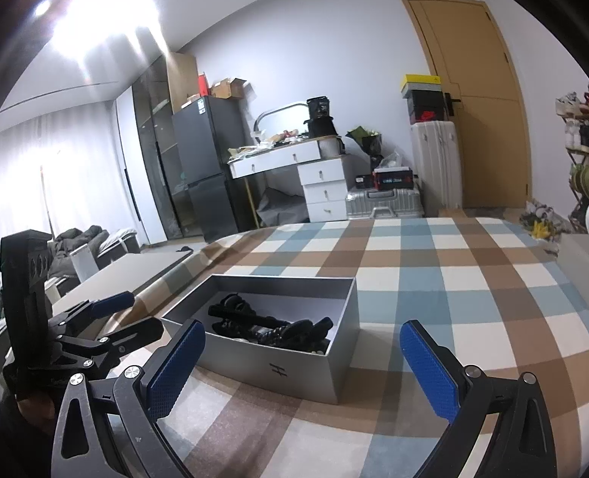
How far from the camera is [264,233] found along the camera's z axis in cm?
62.4

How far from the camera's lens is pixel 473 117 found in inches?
52.64

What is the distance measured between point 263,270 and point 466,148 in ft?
6.618

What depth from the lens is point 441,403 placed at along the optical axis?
0.054m

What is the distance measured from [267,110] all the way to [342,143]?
919 mm

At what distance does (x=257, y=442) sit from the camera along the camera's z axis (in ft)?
0.415

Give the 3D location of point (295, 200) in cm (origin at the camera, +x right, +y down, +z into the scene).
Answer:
(0.6, -35.7, 215.5)

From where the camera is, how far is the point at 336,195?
66.43 inches

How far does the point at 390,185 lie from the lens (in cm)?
128.6

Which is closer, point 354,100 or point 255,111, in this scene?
point 354,100

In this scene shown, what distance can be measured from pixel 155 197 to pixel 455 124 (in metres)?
3.312

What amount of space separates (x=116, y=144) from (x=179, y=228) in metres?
1.691

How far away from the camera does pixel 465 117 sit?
1373mm

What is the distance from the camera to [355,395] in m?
0.154

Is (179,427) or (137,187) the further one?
(137,187)

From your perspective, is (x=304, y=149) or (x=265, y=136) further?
(x=265, y=136)

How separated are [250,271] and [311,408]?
301mm

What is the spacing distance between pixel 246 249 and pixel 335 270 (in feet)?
0.832

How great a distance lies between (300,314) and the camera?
0.257 metres

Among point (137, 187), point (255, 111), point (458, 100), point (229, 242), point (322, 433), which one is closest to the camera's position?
point (322, 433)

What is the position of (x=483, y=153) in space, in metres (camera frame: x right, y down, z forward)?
(1.596, -0.768, 1.410)

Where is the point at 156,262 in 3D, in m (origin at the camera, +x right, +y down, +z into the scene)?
(-0.320, 0.050, 0.472)

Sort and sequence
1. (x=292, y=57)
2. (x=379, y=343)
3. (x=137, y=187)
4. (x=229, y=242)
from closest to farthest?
(x=379, y=343), (x=229, y=242), (x=292, y=57), (x=137, y=187)
